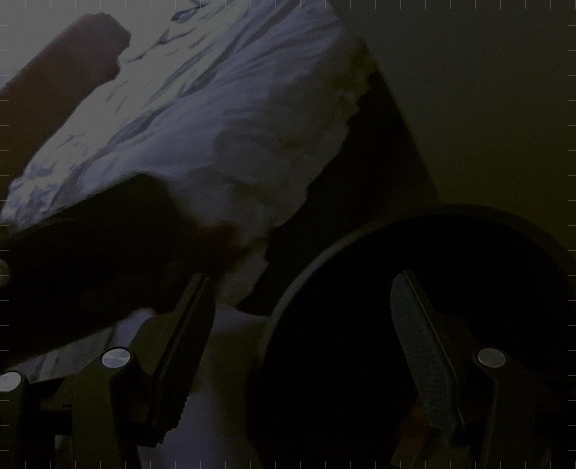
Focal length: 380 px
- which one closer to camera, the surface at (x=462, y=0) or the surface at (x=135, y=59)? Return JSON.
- {"estimate": "surface at (x=462, y=0)"}
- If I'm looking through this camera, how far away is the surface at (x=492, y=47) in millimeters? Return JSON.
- {"estimate_mm": 343}
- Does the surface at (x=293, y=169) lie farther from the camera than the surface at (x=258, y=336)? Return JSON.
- {"estimate": true}
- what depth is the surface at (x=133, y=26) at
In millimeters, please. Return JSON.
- {"estimate_mm": 2336}
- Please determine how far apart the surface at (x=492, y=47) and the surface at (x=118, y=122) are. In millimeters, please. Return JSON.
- {"estimate_mm": 1626}
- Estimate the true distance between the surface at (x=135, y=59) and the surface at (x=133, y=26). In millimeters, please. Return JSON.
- {"estimate_mm": 428}
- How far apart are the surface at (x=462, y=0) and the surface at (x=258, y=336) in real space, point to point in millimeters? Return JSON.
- {"estimate_mm": 401}
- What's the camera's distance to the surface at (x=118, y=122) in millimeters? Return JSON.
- {"estimate_mm": 1583}
